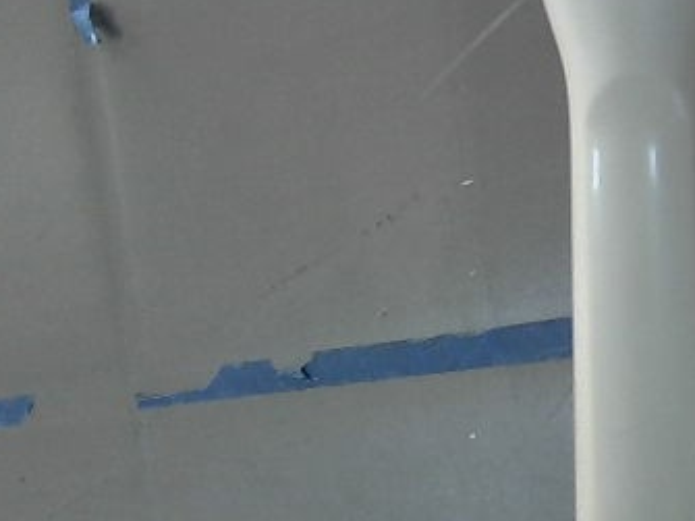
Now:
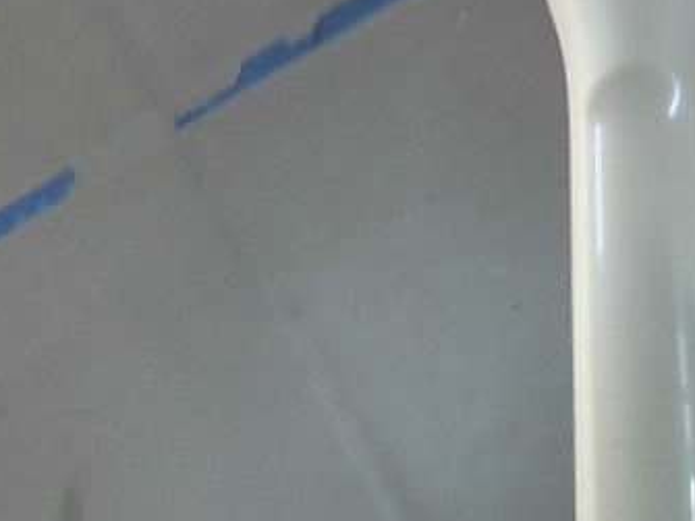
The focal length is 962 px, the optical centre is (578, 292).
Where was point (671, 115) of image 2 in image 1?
moved
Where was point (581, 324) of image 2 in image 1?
moved
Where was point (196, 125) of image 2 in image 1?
[157, 413]
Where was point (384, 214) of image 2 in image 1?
out of view
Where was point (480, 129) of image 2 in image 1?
out of view
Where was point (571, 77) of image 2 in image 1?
moved
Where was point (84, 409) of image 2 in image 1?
out of view
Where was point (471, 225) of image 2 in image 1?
out of view
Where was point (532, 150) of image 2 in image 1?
out of view
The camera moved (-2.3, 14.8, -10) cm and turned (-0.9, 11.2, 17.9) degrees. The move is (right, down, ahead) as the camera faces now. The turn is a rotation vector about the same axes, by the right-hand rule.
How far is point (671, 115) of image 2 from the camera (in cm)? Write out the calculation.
Match in image 1: it moved, so can't triangulate
Estimated depth ≈ 14.7 cm
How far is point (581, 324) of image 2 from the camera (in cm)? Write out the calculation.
Match in image 1: it moved, so can't triangulate
Estimated depth ≈ 14.8 cm
